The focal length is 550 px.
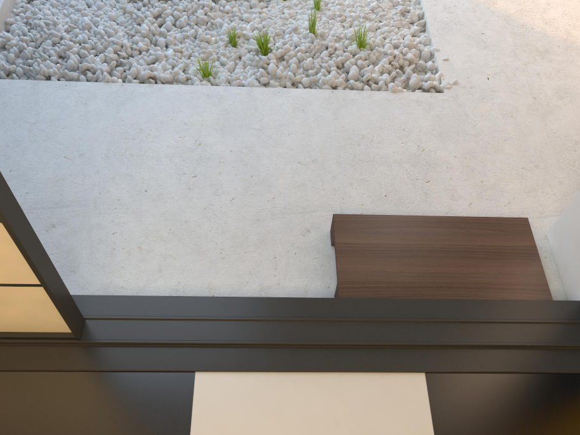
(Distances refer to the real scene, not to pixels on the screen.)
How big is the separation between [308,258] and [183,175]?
605 mm

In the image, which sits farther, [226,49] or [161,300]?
[226,49]

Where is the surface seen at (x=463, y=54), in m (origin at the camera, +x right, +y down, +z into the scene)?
(0.83, -0.77, 2.73)

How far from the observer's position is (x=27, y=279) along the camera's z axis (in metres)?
1.35

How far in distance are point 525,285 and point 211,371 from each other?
1061 mm

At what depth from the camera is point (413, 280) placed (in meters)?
1.81

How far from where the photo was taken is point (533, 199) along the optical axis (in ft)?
7.17

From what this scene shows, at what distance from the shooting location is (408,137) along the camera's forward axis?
2.36 meters

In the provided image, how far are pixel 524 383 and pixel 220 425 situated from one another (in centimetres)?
88

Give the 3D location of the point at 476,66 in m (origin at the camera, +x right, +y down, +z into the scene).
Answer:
(0.87, -0.70, 2.68)

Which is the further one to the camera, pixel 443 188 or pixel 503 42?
pixel 503 42

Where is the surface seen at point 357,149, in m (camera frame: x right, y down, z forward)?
(0.28, -0.28, 2.31)

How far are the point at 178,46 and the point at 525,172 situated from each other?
166 centimetres

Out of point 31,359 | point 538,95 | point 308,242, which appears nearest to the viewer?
point 31,359

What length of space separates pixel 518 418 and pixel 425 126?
1.31 meters

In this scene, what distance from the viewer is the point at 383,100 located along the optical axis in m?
2.50

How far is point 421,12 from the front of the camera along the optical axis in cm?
295

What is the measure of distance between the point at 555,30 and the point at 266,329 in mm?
2272

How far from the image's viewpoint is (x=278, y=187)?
2162 mm

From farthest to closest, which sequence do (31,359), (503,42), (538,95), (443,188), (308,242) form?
(503,42), (538,95), (443,188), (308,242), (31,359)

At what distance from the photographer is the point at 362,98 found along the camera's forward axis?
250cm

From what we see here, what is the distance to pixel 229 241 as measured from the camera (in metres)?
1.99

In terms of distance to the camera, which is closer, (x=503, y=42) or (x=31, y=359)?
(x=31, y=359)
